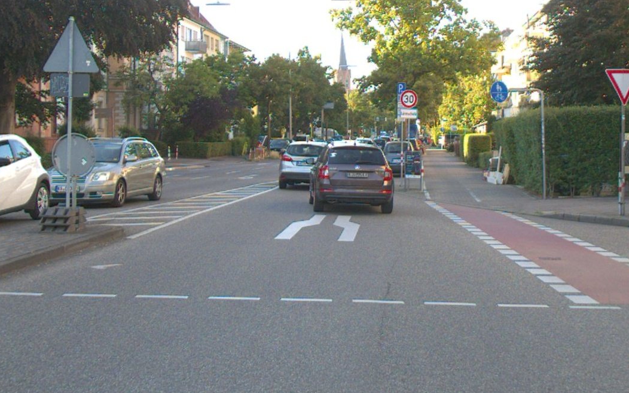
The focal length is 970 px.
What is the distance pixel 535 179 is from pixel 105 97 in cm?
4716

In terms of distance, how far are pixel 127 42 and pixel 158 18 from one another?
104 inches

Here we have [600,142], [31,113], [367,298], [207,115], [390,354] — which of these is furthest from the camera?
[207,115]

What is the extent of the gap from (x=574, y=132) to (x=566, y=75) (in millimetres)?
10731

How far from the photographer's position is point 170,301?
930 cm

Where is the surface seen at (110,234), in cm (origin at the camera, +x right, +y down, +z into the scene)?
(-298, 53, 1441)

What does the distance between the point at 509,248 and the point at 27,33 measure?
29.5m

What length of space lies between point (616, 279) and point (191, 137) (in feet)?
224

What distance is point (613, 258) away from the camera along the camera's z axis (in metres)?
13.5

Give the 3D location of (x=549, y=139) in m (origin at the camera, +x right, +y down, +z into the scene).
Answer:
(6.58, -1.52, 26.65)

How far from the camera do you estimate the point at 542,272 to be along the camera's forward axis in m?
11.9

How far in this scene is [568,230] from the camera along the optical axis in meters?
18.0

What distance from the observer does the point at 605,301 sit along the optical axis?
9.71 meters

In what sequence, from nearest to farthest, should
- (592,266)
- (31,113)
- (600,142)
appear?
(592,266) < (600,142) < (31,113)

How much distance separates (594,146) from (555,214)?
5.67m

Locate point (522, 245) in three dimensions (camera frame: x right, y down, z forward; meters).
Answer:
(3.25, 0.73, 15.04)

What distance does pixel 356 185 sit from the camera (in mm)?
19942

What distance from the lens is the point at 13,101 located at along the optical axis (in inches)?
1776

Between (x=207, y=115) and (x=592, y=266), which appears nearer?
(x=592, y=266)

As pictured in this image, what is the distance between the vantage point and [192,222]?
711 inches

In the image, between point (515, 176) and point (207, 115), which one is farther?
point (207, 115)

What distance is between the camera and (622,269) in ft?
40.2

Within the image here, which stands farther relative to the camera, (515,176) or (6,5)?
(6,5)
